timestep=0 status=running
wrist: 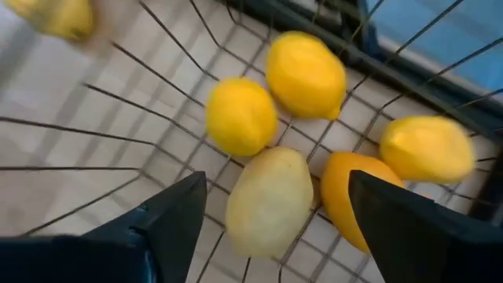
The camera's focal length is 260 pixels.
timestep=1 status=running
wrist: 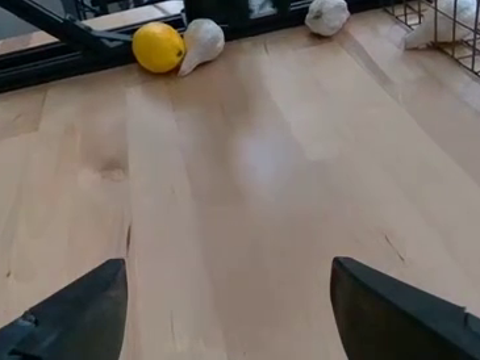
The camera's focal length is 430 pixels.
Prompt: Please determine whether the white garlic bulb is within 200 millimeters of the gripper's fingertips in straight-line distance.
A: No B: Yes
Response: A: No

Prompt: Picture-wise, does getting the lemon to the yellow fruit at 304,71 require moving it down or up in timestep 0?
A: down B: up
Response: B: up

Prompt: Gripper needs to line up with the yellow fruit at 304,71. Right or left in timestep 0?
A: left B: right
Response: B: right

